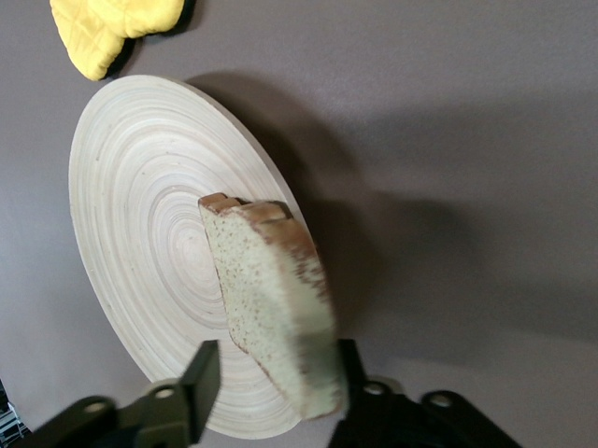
Q: Does the toast at 265,290 appear deeper in the image than the plate at 141,204? Write 1 for yes and 0 for no.
A: 0
Q: How far is the plate at 141,204 located from the toast at 265,290 (inches)?
A: 7.9 in.
Q: Would the spot at pixel 426,357 be more than 4 in from the camera in this shot? Write 1 for yes and 0 for no.
A: 1
